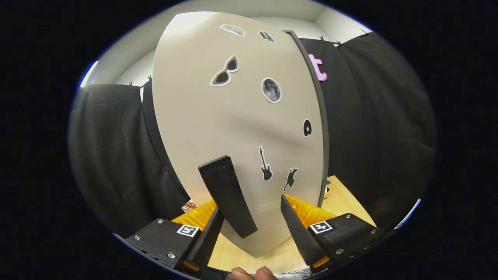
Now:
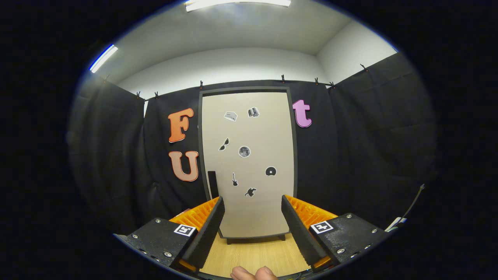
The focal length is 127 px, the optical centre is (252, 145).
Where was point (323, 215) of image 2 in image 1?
on the gripper
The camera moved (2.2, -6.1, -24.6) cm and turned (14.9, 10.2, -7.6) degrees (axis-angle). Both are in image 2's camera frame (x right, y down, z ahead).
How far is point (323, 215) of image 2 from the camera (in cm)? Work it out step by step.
Same point in image 1: it moves with the camera, so can't triangulate
Depth ≈ 8.5 cm
